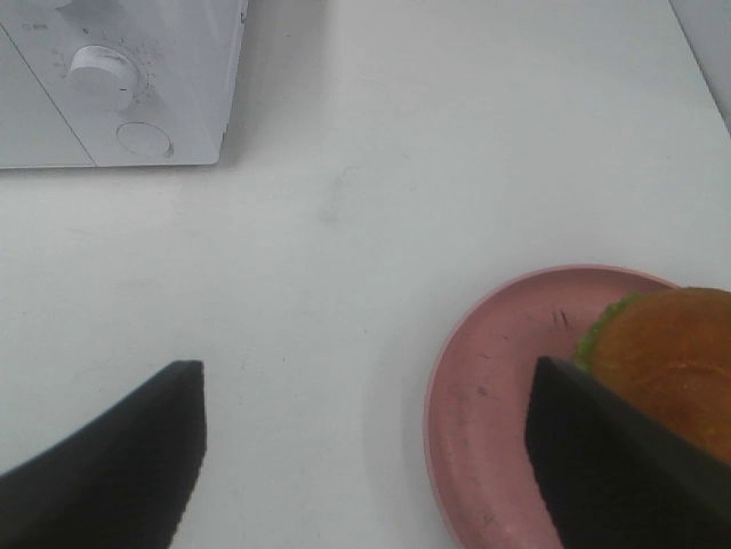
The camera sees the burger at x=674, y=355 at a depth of 26 centimetres.
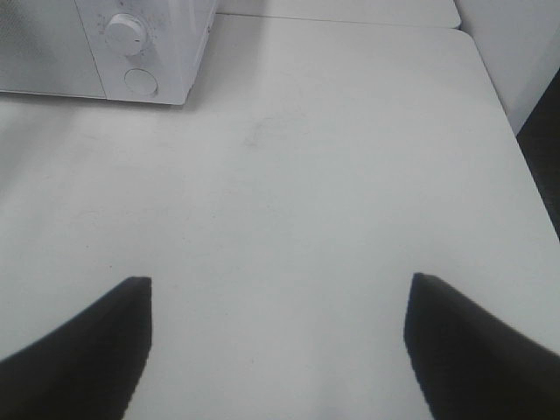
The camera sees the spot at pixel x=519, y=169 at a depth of 50 centimetres.
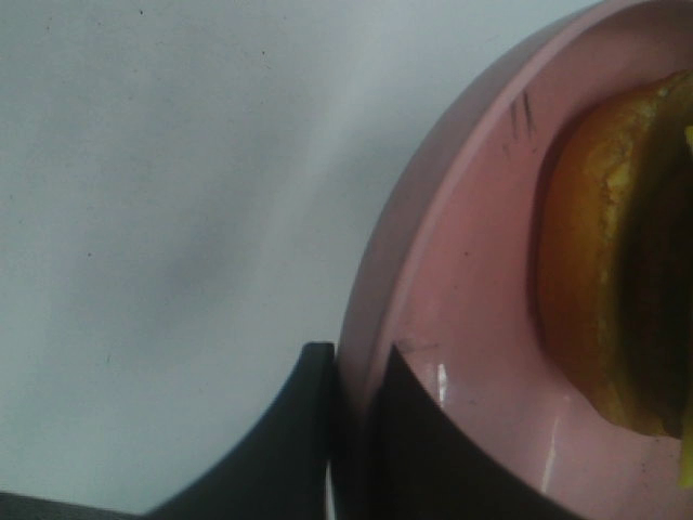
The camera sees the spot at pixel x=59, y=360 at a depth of 22 centimetres.
